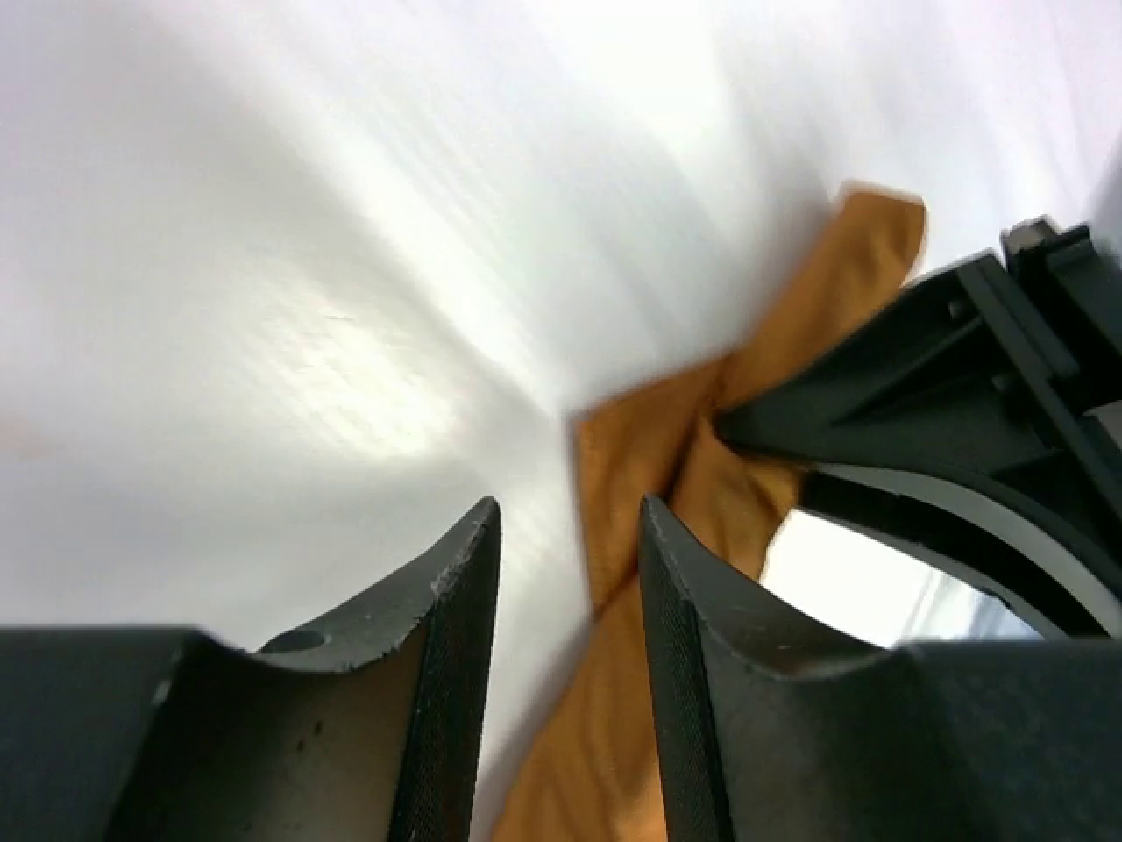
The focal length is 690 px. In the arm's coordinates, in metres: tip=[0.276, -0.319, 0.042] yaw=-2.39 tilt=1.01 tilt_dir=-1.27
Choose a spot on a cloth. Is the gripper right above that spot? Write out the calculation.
Cloth: pixel (586, 784)
Where the gripper would land: (488, 495)
Gap right in the picture ≈ 0.026 m
Gap up in the picture ≈ -0.080 m
Picture right, in the arm's axes = (cos(yaw), sin(yaw)) = (cos(-2.39), sin(-2.39)) = (-0.731, -0.683)
Picture up, in the arm's axes = (-sin(yaw), cos(yaw)) = (0.683, -0.731)
Move = gap right · picture right + gap up · picture up = 0.026 · (-0.731, -0.683) + (-0.080) · (0.683, -0.731) = (-0.074, 0.041) m
New position = tip + move = (0.276, -0.319) + (-0.074, 0.041) = (0.202, -0.278) m
Length of the move = √((-0.074)² + 0.041²) = 0.085 m
Lined up (within 0.02 m)? 0.085 ≥ 0.02, so no
